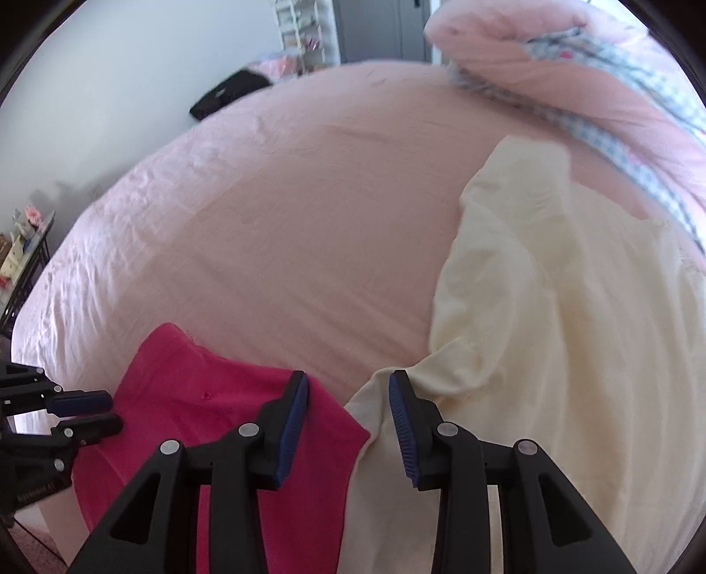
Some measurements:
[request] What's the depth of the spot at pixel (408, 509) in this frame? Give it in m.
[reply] Roughly 0.090 meters.
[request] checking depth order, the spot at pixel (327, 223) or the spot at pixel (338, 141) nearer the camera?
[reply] The spot at pixel (327, 223).
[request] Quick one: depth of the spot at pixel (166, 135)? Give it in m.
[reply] Roughly 1.143 meters.
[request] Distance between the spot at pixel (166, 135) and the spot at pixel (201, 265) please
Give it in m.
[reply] Roughly 1.750 meters.
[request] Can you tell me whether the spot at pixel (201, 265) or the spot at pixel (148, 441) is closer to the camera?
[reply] The spot at pixel (148, 441).
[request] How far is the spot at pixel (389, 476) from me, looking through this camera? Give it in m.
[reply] Roughly 0.097 meters.
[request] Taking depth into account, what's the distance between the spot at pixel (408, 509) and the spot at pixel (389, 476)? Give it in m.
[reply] Roughly 0.018 meters.
